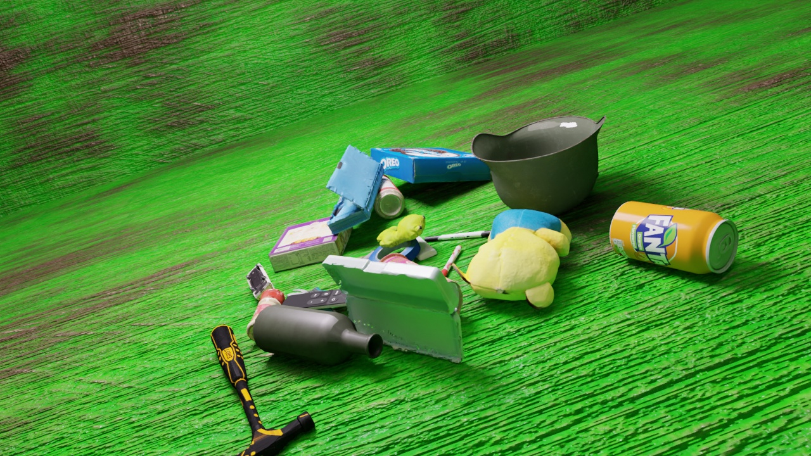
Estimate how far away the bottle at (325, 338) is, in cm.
79.6
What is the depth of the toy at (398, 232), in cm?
102.7
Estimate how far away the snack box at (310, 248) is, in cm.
119.2
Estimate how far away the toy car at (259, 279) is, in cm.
106.9
